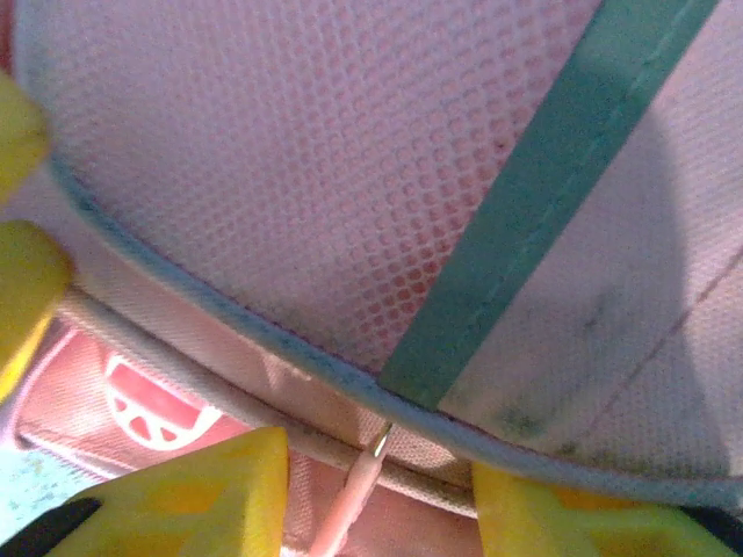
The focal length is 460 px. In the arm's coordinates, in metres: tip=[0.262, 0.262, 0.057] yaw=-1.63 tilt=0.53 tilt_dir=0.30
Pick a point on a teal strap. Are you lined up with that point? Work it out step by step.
Teal strap: pixel (546, 173)
Going straight down, the gripper lands at: (380, 451)
Error right in the image ~ 0.029 m
Error up in the image ~ 0.048 m
Image right, in the arm's axes = (cos(yaw), sin(yaw)) = (cos(-1.63), sin(-1.63)) = (-0.059, -0.998)
Image up, in the arm's axes = (-sin(yaw), cos(yaw)) = (0.998, -0.059)
Move = error right * image right + error up * image up = 0.029 * (-0.059, -0.998) + 0.048 * (0.998, -0.059) = (0.046, -0.032) m
New position = tip + move = (0.262, 0.262) + (0.046, -0.032) = (0.308, 0.230) m
Length of the move = sqrt(0.046**2 + (-0.032)**2) = 0.056 m
Lined up (within 0.02 m)? 0.056 >= 0.02, so no
